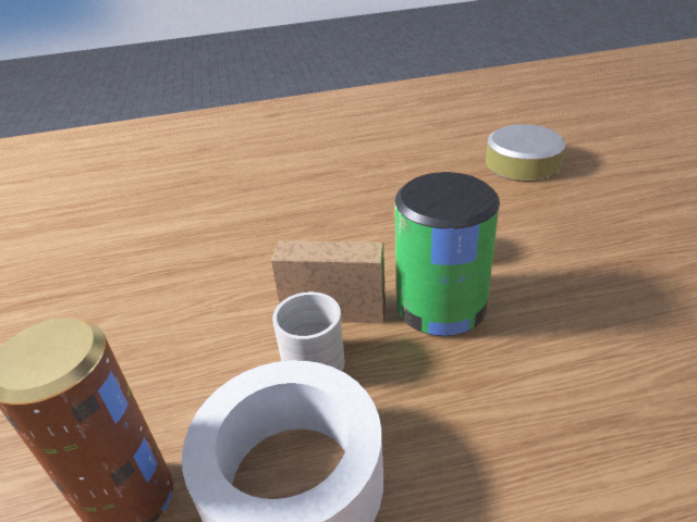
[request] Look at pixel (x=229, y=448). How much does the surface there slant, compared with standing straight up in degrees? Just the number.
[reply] 0
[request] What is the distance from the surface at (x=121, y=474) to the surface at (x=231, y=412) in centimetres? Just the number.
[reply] 6.8
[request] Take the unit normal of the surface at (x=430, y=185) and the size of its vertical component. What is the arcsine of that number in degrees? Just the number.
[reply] 90
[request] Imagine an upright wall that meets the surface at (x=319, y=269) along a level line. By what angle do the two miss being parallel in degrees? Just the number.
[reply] 0
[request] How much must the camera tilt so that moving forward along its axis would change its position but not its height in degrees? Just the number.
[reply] 37
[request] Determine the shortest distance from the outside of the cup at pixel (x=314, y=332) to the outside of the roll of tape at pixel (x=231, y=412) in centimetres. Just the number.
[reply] 1.7
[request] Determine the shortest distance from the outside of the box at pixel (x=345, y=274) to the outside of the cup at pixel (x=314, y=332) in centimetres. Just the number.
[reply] 2.1
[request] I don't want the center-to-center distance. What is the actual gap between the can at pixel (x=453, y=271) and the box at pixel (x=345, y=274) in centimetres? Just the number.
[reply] 1.0
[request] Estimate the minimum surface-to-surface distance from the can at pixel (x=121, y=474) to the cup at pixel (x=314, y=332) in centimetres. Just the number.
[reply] 10.1
